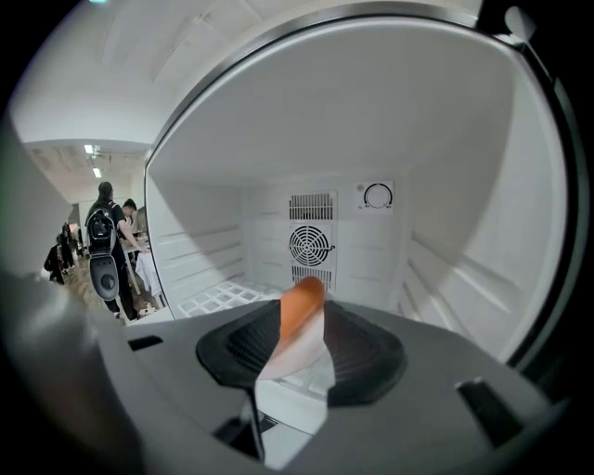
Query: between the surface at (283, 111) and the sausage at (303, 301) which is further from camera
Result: the sausage at (303, 301)
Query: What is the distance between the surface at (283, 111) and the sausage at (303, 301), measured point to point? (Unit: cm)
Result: 19.6 centimetres
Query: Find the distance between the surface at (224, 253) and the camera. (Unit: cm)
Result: 28.7 centimetres
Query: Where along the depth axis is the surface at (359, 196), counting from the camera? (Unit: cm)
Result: 21.3 centimetres
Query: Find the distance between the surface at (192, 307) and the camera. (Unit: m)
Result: 0.191 metres
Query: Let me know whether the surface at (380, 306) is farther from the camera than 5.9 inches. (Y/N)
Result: Y
